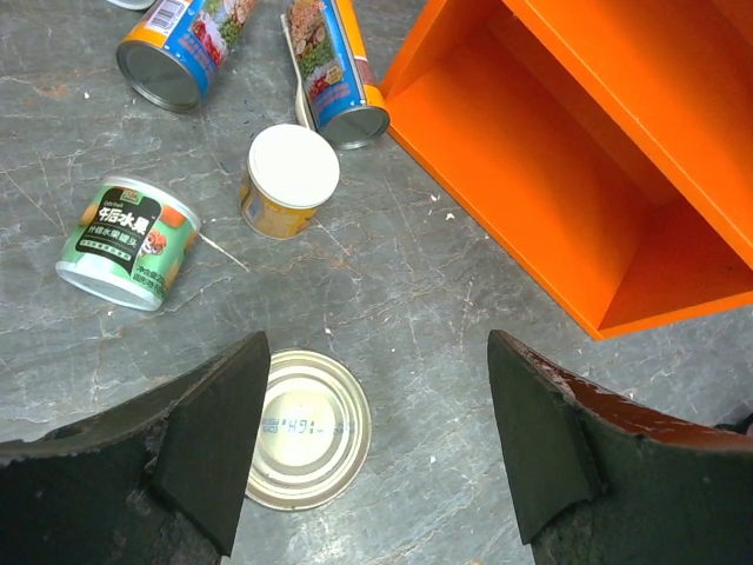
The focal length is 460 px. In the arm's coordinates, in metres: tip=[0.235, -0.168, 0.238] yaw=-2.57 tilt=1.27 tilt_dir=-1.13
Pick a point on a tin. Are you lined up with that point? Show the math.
Tin: pixel (314, 430)
Going straight down, the gripper lands at: (294, 387)
Error right in the image ≈ 0.013 m
Error up in the image ≈ -0.023 m
Image right, in the arm's axes = (cos(yaw), sin(yaw)) = (cos(-2.57), sin(-2.57)) = (-0.841, -0.541)
Image up, in the arm's axes = (-sin(yaw), cos(yaw)) = (0.541, -0.841)
Move = error right · image right + error up · image up = 0.013 · (-0.841, -0.541) + (-0.023) · (0.541, -0.841) = (-0.023, 0.012) m
Target = tip + move = (0.235, -0.168) + (-0.023, 0.012) = (0.212, -0.156) m
Distance to move = √((-0.023)² + 0.012²) = 0.026 m
Lined up (within 0.02 m)? 0.026 ≥ 0.02, so no
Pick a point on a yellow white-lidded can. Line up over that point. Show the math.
Yellow white-lidded can: pixel (291, 177)
Going straight down, the gripper lands at: (294, 387)
Error right in the image ≈ -0.004 m
Error up in the image ≈ 0.152 m
Image right, in the arm's axes = (cos(yaw), sin(yaw)) = (cos(-2.57), sin(-2.57)) = (-0.841, -0.541)
Image up, in the arm's axes = (-sin(yaw), cos(yaw)) = (0.541, -0.841)
Move = error right · image right + error up · image up = -0.004 · (-0.841, -0.541) + 0.152 · (0.541, -0.841) = (0.086, -0.126) m
Target = tip + move = (0.235, -0.168) + (0.086, -0.126) = (0.321, -0.294) m
Distance to move = √(0.086² + (-0.126)²) = 0.153 m
Already lined up (within 0.02 m)? 0.153 ≥ 0.02, so no
